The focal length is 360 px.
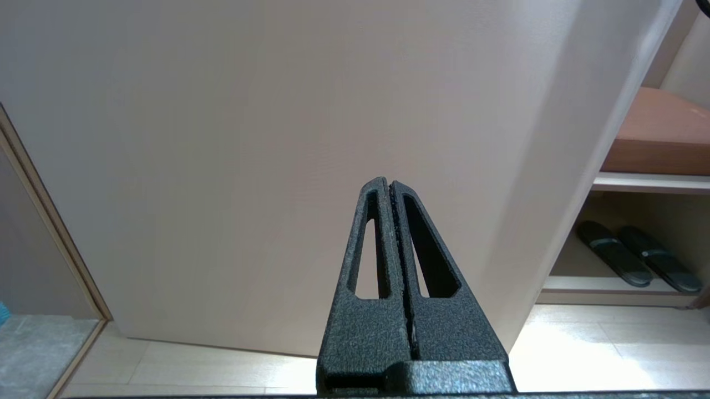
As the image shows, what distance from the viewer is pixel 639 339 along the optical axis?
0.991 m

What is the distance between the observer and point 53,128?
585 millimetres

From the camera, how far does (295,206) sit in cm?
62.0

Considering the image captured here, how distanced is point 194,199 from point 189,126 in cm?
13.7

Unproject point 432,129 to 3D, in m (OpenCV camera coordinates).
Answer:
(0.116, -0.109, 0.536)

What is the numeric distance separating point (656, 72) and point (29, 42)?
5.244 feet

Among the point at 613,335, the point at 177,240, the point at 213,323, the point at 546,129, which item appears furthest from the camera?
the point at 613,335

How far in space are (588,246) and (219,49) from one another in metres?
1.223

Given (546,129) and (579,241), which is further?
(579,241)

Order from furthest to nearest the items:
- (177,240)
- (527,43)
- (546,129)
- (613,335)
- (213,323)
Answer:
1. (613,335)
2. (213,323)
3. (177,240)
4. (546,129)
5. (527,43)

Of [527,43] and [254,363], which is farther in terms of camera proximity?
[254,363]

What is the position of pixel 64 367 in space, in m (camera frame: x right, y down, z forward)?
(-0.666, 0.377, 0.836)

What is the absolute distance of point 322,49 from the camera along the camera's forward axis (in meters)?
0.473

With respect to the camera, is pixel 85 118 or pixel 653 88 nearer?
pixel 85 118

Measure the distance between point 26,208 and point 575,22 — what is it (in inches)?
38.44

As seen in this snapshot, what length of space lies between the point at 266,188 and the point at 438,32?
0.347 meters

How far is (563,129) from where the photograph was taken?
0.527 m

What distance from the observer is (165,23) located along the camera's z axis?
475 mm

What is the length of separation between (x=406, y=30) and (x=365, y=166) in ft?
0.661

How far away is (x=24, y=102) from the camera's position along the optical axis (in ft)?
1.858

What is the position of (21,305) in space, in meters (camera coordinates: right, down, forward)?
(-0.831, 0.254, 0.912)

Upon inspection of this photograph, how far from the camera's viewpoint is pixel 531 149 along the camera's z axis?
54.8cm

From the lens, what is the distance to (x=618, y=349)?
0.964 metres
